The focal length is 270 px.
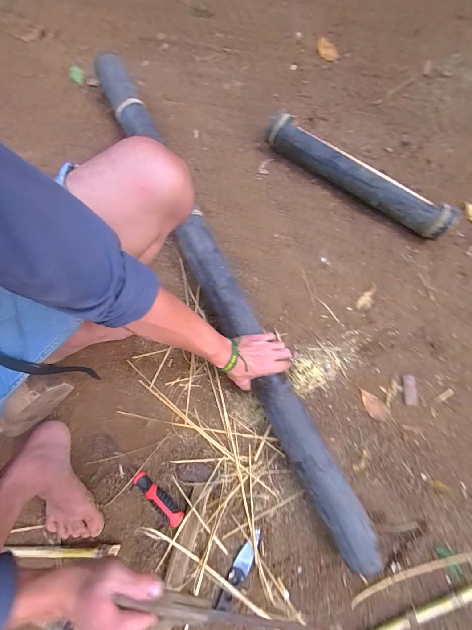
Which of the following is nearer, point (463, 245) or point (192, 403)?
point (192, 403)

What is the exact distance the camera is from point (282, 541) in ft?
1.75

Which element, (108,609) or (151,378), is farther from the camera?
(151,378)

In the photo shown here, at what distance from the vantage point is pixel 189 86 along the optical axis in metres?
0.84

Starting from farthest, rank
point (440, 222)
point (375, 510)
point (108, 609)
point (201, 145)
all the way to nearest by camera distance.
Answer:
1. point (201, 145)
2. point (440, 222)
3. point (375, 510)
4. point (108, 609)

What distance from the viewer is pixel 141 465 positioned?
566mm

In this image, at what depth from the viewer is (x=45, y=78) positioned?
0.83m

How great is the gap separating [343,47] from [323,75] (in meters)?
0.14

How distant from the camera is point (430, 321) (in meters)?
0.65

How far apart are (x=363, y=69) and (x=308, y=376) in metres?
0.93

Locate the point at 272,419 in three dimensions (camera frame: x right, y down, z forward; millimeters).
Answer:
(73, 208, 537)

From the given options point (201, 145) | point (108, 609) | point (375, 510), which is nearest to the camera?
point (108, 609)

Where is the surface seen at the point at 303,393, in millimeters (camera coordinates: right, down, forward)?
(153, 177, 613)

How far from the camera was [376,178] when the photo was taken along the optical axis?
0.64 m

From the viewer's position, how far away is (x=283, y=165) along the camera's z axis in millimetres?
729

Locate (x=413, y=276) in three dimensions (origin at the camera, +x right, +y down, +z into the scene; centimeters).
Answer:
(43.9, -9.7, 67.3)

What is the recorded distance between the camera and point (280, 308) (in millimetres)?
661

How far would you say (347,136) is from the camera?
76.9 centimetres

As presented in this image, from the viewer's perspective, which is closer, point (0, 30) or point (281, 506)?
point (281, 506)

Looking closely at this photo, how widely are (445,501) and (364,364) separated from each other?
1.017 feet

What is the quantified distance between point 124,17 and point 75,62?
0.21 meters

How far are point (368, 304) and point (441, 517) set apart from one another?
1.509ft

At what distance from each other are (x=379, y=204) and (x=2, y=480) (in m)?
0.95
